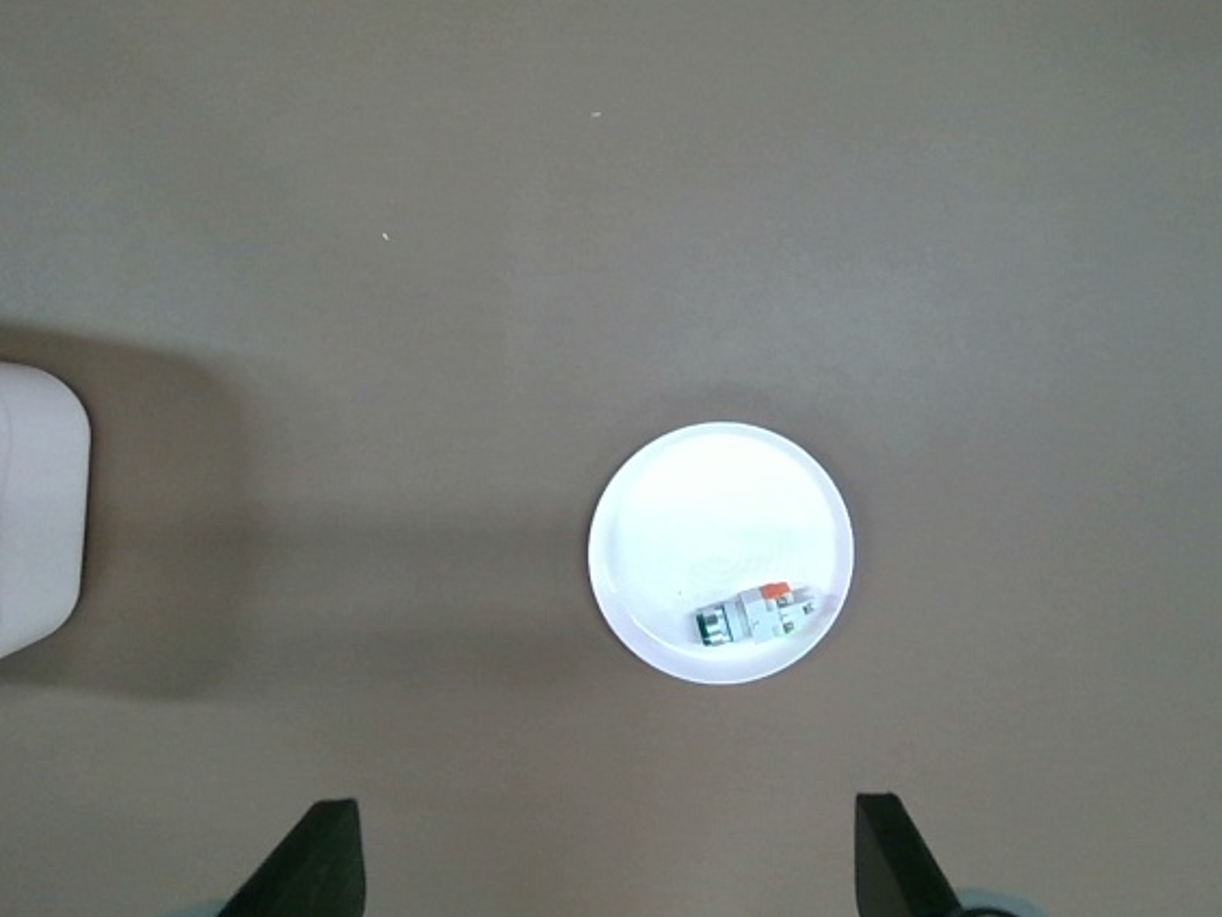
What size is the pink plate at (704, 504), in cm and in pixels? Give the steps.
Physical size ≈ 18.7 cm
Edge pixels: (627, 646), (815, 458)
Size in pixels = sqrt((815 - 627)^2 + (646 - 458)^2) = 266 px
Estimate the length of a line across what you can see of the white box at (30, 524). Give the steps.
Physical size ≈ 18.6 cm
Edge pixels: (30, 366), (30, 645)
Size in pixels = 645 - 366 = 279 px
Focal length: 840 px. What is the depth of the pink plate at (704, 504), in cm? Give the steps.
Depth = focal length * physical size / size in pixels = 840 * 18.7 / 266 = 59.1 cm
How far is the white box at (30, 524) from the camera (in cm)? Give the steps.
Depth = focal length * physical size / size in pixels = 840 * 18.6 / 279 = 56.0 cm
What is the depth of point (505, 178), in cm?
57.2
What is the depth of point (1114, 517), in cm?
59.8
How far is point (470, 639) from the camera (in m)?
0.609
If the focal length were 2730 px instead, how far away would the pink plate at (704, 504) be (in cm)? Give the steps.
Depth = focal length * physical size / size in pixels = 2730 * 18.7 / 266 = 191.9 cm
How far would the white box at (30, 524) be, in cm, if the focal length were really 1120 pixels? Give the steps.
Depth = focal length * physical size / size in pixels = 1120 * 18.6 / 279 = 74.7 cm
